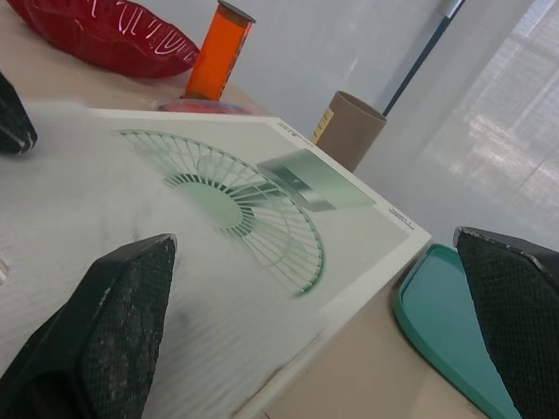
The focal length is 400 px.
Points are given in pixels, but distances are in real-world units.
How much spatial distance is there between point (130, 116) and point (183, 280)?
0.112 meters

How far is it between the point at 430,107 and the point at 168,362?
2.136 feet

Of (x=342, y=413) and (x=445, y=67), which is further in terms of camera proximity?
(x=445, y=67)

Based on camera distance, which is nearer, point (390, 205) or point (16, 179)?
point (16, 179)

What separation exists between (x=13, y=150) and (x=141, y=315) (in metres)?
0.085

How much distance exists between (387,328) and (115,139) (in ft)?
0.797

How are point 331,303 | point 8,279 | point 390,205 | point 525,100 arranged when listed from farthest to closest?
1. point 525,100
2. point 390,205
3. point 331,303
4. point 8,279

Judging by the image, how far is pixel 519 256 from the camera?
0.075 m

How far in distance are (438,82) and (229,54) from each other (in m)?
0.360

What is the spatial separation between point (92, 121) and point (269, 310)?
0.117 m

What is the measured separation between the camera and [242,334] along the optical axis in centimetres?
11.5

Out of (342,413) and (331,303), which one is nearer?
(331,303)

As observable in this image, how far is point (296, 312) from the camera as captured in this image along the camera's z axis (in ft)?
0.451

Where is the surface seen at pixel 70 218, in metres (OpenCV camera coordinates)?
(-0.064, 0.003, 0.122)

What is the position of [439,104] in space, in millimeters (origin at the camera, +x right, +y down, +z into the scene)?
(261, -171, 642)

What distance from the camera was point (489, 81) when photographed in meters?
0.601

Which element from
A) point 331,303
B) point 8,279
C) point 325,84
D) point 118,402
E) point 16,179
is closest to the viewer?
point 118,402

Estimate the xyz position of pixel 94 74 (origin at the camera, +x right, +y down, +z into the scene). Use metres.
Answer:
(-0.204, -0.148, 0.438)

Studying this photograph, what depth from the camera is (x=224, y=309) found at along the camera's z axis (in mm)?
121

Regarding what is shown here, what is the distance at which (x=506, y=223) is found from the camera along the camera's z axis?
1.997 feet

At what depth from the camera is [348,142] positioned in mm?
482

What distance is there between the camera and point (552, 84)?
1.839ft

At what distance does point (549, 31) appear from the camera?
55.4 centimetres
